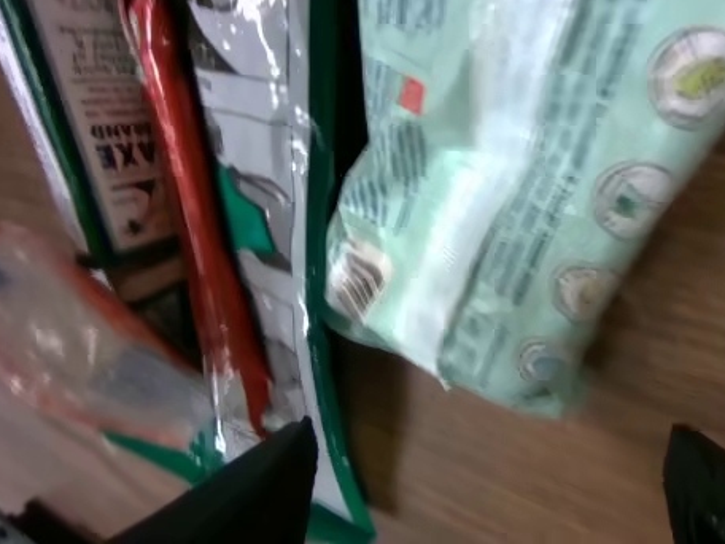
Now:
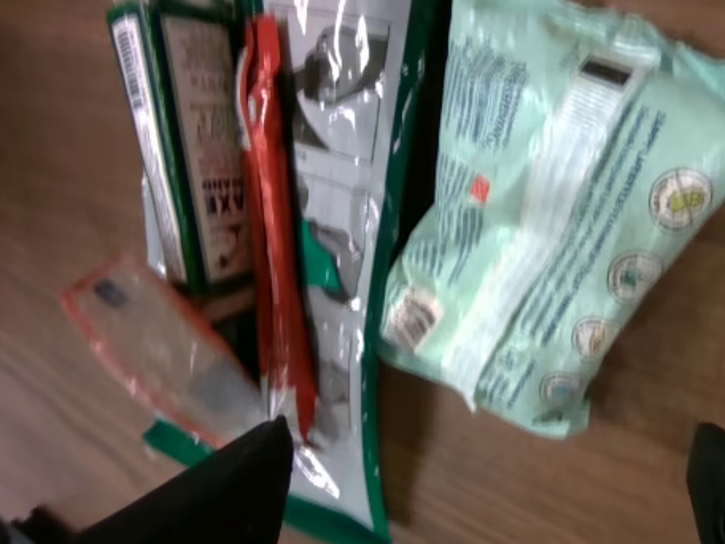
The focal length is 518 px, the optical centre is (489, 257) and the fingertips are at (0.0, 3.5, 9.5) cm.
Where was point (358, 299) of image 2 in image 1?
[294, 261]
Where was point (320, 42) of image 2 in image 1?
out of view
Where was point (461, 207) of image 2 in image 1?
[393, 125]
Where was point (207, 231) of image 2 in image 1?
[105, 189]
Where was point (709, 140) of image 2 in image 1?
out of view
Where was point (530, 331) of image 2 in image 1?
[497, 287]
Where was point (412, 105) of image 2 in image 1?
out of view
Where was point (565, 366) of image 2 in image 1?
[547, 329]
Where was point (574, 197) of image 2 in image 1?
[539, 90]
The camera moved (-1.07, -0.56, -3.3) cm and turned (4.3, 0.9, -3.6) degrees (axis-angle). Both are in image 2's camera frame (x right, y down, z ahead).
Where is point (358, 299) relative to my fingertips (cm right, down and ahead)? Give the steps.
In image 1: (294, 261)
Lens distortion: small
Corrected for the turn = (294, 261) rotated by (-4.3, -0.9, 3.6) degrees = (283, 287)
Parallax in x = 283 - 358 = -75 px
Pixels from centre = 283 - 489 = -206 px
Depth = (focal length * move right - pixels from centre * move ahead) / parallax = (518 * (-1.07) - (-206) * (-3.3)) / (-75) = (-554.26 - 679.8) / (-75) = -1234.06 / (-75) = 16.5 cm
Right of the camera = (x - centre x) * depth / focal length = (358 - 489) * 16.5 / 518 = -4.2 cm
Down from the camera = (y - centre y) * depth / focal length = (299 - 257) * 16.5 / 518 = 1.3 cm
Offset = (right, down, depth) - fingertips = (-4.2, 1.3, 16.5) - (0.0, 3.5, 9.5) = (-4.2, -2.2, 7.0) cm
Between the fingers? no
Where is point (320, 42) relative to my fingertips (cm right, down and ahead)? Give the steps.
In image 1: out of view, so can't triangulate
Depth: about 15.1 cm
Right of the camera = (x - centre x) * depth / focal length = (320 - 489) * 15.1 / 518 = -4.9 cm
Down from the camera = (y - centre y) * depth / focal length = (42 - 257) * 15.1 / 518 = -6.3 cm
Offset = (right, down, depth) - fingertips = (-4.9, -6.3, 15.1) - (0.0, 3.5, 9.5) = (-4.9, -9.8, 5.6) cm
Between the fingers? no
